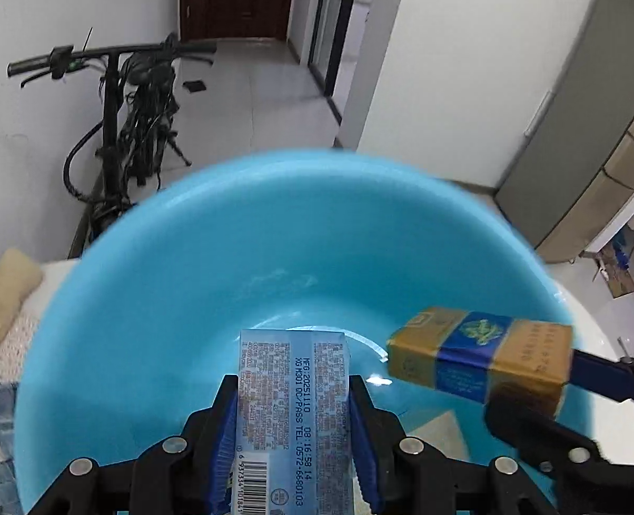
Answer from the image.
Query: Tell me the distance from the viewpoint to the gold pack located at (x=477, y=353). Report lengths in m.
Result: That's 0.118 meters.
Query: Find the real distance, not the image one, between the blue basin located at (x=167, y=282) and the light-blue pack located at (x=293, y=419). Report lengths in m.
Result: Best guess: 0.091 meters.
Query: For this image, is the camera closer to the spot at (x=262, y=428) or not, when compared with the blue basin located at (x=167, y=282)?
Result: yes
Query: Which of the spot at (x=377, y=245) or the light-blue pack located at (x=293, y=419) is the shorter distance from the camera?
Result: The closer one is the light-blue pack located at (x=293, y=419).
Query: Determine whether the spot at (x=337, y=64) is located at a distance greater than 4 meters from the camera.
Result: no
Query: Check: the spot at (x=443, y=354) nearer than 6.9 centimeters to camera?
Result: no
